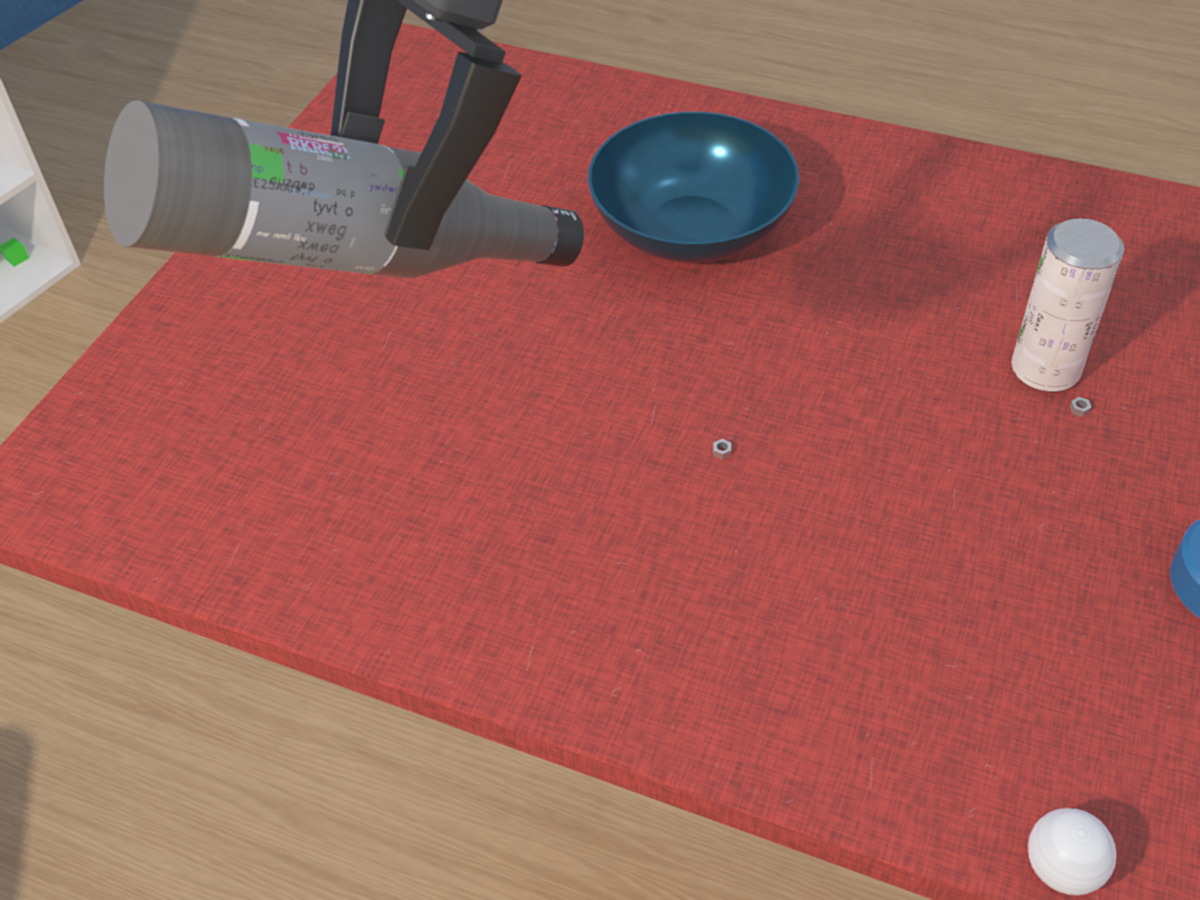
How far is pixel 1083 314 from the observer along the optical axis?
0.972m

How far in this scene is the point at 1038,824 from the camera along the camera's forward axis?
2.549ft

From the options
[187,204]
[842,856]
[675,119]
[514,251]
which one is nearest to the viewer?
[187,204]

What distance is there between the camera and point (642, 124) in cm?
119.0

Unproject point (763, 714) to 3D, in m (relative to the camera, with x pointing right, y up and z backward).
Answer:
(0.105, -0.170, -0.866)

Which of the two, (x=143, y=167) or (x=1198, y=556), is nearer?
(x=143, y=167)

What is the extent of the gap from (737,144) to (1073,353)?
0.362 meters

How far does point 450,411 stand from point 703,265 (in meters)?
0.261

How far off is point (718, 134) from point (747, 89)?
1773 millimetres

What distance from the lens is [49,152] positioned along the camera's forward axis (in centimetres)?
282.6

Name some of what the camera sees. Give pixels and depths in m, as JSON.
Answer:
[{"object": "bottle", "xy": [300, 199], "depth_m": 0.574}, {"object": "can", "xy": [1066, 303], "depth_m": 0.966}]

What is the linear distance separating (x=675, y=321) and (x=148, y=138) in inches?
24.12

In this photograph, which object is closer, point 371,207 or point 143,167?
point 143,167

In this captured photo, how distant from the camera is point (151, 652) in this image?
2012mm

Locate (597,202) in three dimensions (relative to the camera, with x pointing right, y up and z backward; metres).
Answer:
(-0.002, 0.206, -1.118)

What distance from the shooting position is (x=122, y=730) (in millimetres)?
1928

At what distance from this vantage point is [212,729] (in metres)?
1.924

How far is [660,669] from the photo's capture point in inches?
35.05
